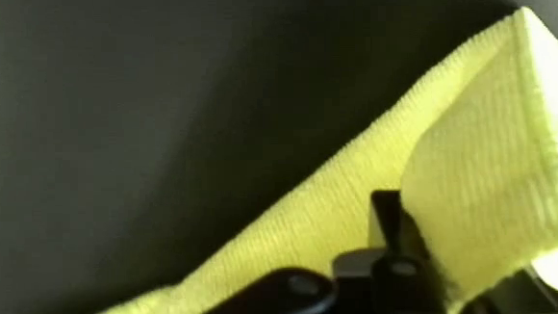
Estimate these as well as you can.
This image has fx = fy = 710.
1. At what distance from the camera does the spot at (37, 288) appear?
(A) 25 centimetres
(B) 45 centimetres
A
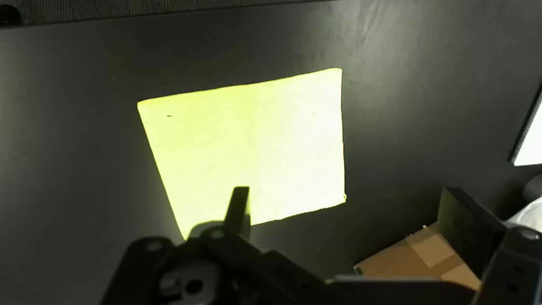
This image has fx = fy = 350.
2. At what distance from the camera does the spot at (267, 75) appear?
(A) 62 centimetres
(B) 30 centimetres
A
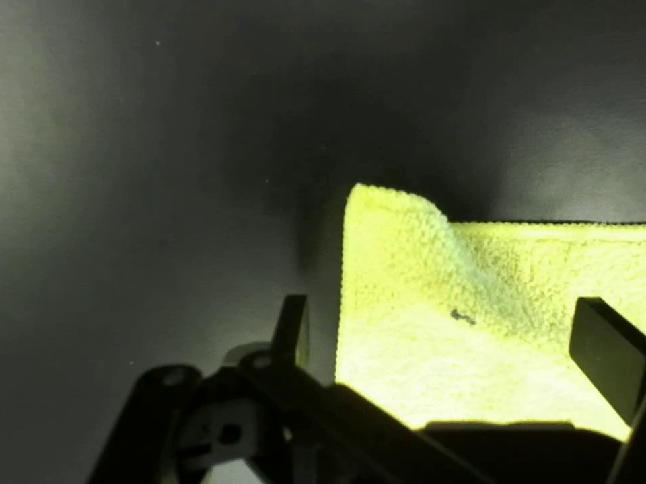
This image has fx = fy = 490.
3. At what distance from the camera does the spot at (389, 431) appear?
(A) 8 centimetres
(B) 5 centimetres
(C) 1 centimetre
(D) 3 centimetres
A
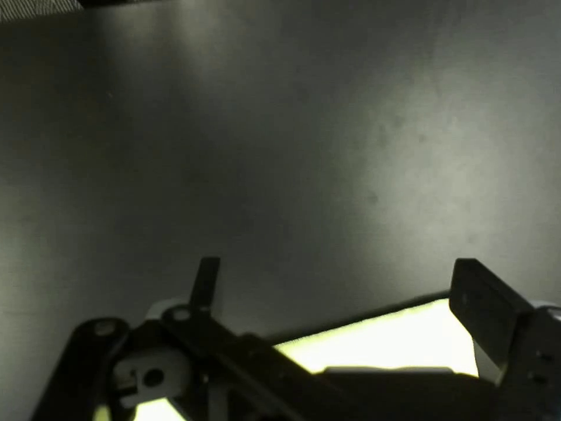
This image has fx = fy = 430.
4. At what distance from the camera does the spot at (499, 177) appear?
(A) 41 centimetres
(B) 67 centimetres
A
